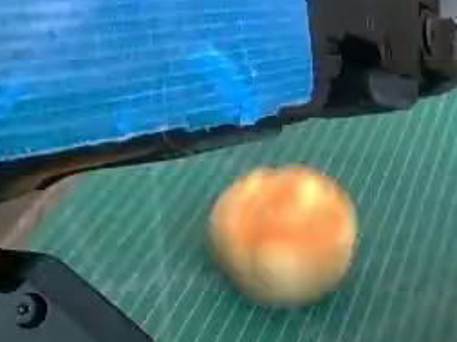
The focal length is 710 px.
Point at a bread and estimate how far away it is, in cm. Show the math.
Pixel: (286, 219)
Edge pixels: (210, 237), (356, 237)
Size in the image = 356 - 210 = 146 px
Real size ~ 7.8 cm
Distance from the camera = focal length * real size / size in the image = 710 * 7.8 / 146 = 37.9 cm
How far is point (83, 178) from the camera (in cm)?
42.9
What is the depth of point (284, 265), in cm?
35.9
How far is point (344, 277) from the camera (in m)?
0.39
